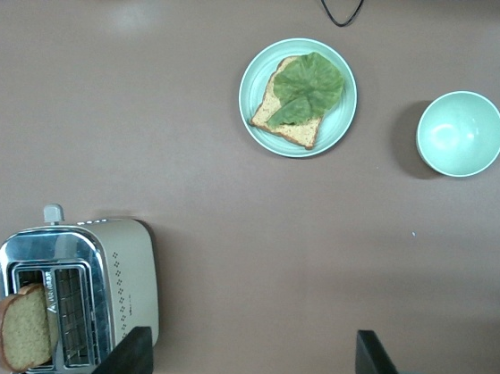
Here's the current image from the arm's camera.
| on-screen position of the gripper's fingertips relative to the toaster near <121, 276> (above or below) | Below |
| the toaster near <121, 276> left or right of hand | Left |
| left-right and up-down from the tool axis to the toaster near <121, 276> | 0.218 m left and 0.053 m down |
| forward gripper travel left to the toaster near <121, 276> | 0.338 m |
